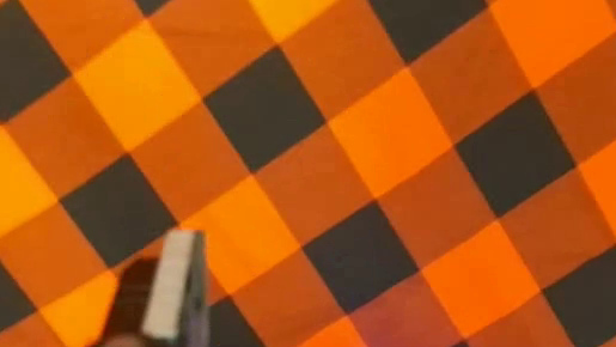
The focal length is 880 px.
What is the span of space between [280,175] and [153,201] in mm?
58

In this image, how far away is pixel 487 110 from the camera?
0.374m

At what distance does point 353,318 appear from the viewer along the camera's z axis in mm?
407

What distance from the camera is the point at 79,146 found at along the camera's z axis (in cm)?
38.3

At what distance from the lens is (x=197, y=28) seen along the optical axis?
365 mm

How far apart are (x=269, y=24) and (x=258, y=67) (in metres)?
0.019

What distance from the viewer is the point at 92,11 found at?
36.3cm

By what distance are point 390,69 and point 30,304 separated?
199 mm

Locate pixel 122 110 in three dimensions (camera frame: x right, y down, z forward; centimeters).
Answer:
(-8.1, -2.7, 37.7)

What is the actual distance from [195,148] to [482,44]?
130 millimetres

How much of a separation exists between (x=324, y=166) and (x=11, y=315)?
16.5cm

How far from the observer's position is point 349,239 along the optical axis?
394 mm

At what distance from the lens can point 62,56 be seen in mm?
370

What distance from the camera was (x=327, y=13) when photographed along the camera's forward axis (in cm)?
36.1

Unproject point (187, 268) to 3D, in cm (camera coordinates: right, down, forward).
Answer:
(-2.0, 1.5, 14.2)

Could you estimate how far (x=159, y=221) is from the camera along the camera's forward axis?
0.392 meters

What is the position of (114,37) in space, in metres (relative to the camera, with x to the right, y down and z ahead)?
(-0.082, -0.057, 0.367)
